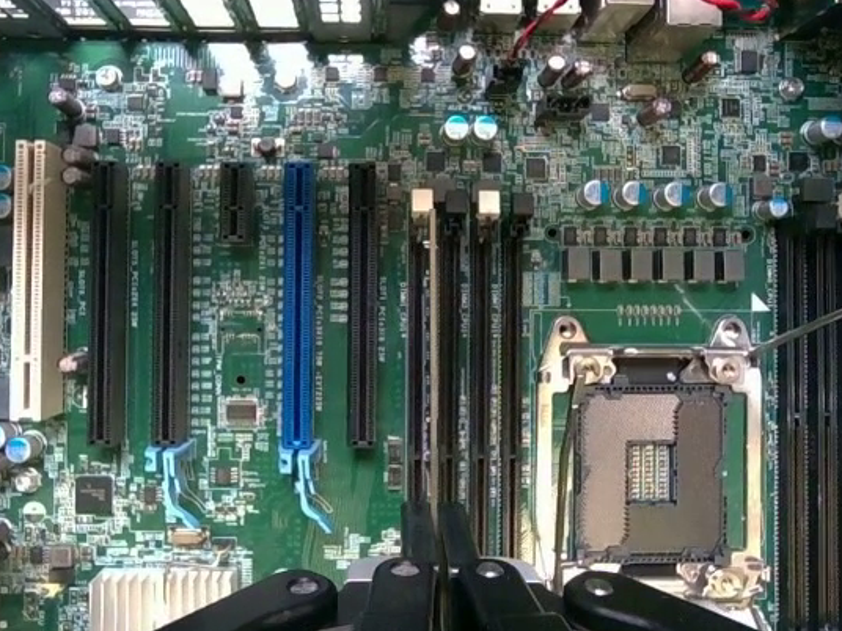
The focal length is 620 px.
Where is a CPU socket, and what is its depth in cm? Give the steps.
Location: (651, 457)
Edges: (648, 560), (652, 386)
Size in the image = sqrt((652 - 648)^2 + (560 - 386)^2) = 174 px
Real size ≈ 5.8 cm
Depth = focal length * real size / size in the image = 620 * 5.8 / 174 = 20.7 cm
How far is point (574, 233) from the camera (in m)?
0.21
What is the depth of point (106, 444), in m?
0.19
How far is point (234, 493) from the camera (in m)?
0.20
